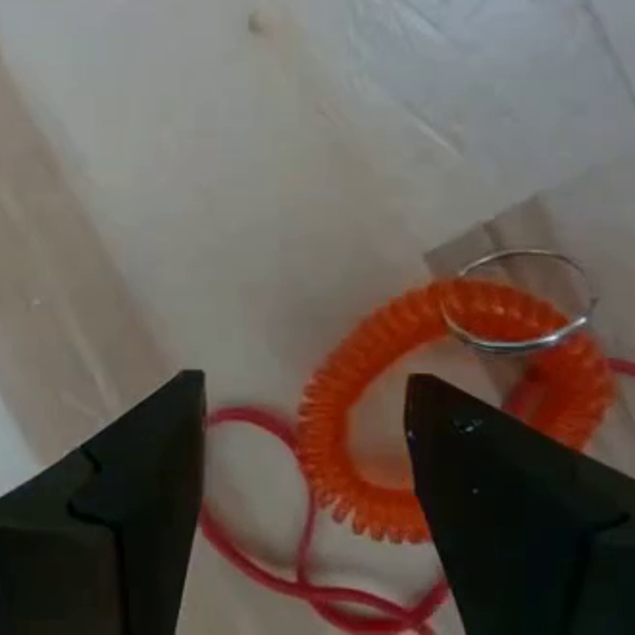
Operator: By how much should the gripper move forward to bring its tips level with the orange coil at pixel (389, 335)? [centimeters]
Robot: 0.6 centimeters
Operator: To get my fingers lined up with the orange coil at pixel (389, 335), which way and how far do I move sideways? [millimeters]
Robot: right 15 millimeters
